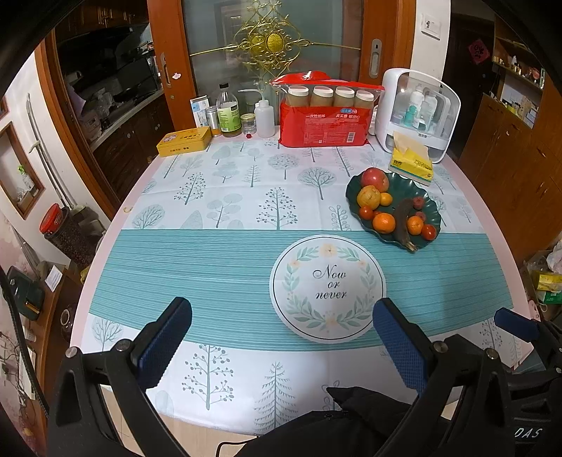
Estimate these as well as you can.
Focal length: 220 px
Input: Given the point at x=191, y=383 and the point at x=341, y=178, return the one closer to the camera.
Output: The closer one is the point at x=191, y=383.
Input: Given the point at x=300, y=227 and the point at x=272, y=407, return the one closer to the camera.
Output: The closer one is the point at x=272, y=407.
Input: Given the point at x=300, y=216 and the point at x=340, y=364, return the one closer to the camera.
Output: The closer one is the point at x=340, y=364.
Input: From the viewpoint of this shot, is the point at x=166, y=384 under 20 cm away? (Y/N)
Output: N.
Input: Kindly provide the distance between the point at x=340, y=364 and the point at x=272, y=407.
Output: That's roughly 11.9 cm.
